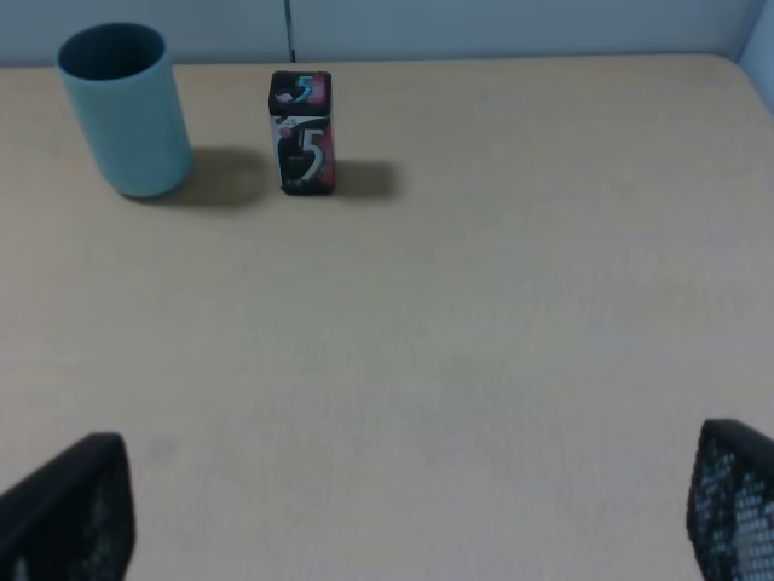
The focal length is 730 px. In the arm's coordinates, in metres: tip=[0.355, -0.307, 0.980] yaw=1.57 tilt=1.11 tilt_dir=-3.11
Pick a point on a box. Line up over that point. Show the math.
Box: pixel (301, 132)
Spot straight below the gripper: below the picture
Error right in the picture ≈ -0.074 m
Error up in the picture ≈ 0.361 m
Picture right, in the arm's axes = (cos(yaw), sin(yaw)) = (cos(1.57), sin(1.57)) = (0.001, 1.000)
Picture up, in the arm's axes = (-sin(yaw), cos(yaw)) = (-1.000, 0.001)
Move = error right × picture right + error up × picture up = -0.074 × (0.001, 1.000) + 0.361 × (-1.000, 0.001) = (-0.361, -0.074) m
New position = tip + move = (0.355, -0.307) + (-0.361, -0.074) = (-0.006, -0.381) m
Length of the move = √((-0.361)² + (-0.074)²) = 0.369 m
Lined up already (within 0.02 m)? 0.369 ≥ 0.02, so no
